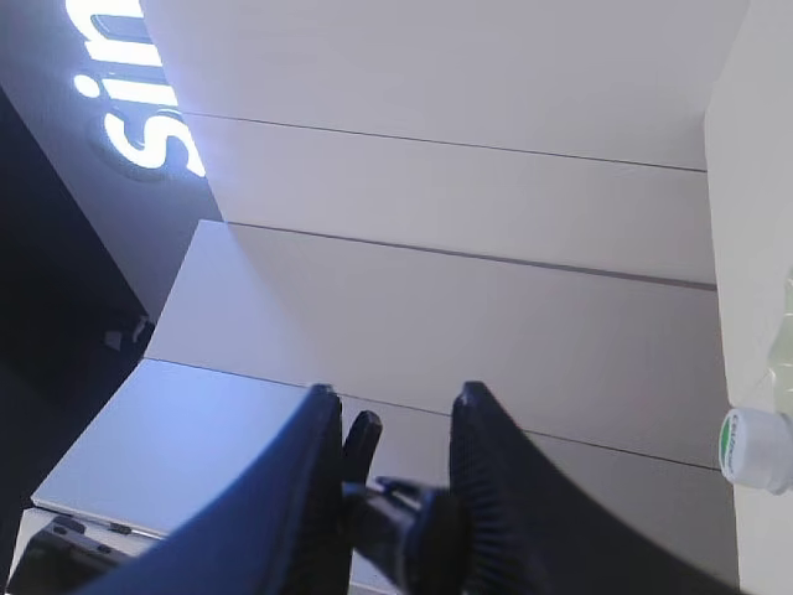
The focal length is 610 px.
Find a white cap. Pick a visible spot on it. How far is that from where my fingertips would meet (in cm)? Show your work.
Where the fingertips would meet: pixel (392, 402), depth ~ 12.1 cm
White cap: pixel (756, 440), depth ~ 25.2 cm
Ahead = object depth - fingertip depth = 25.2 - 12.1 = 13.1 cm
Right of the fingertips ~ 14.8 cm
Down from the fingertips ~ 4.3 cm
Straight-line distance = sqrt(ahead**2 + right**2 + down**2) = sqrt(13.1**2 + 14.8**2 + 4.3**2) = 20.2 cm
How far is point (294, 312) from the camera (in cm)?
155.4
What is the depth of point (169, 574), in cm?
6.2
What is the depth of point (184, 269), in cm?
167.5
